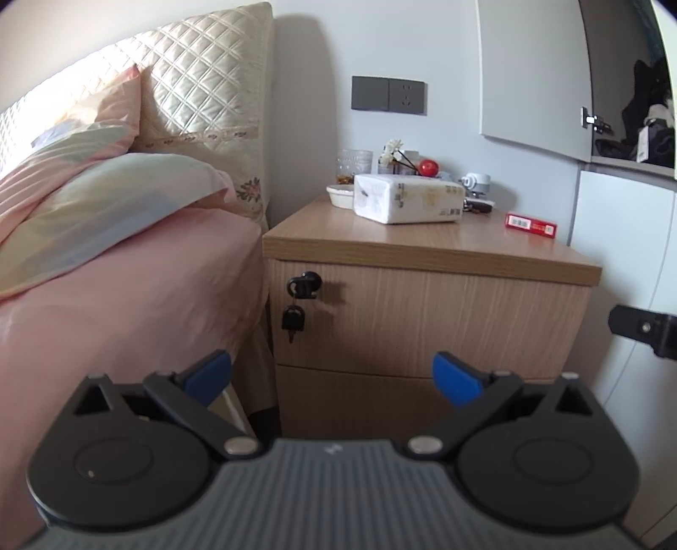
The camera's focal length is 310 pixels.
| the white tissue pack aperture needed | 6.1 centimeters |
| proximity winner the wooden nightstand vs the white tissue pack | the wooden nightstand |
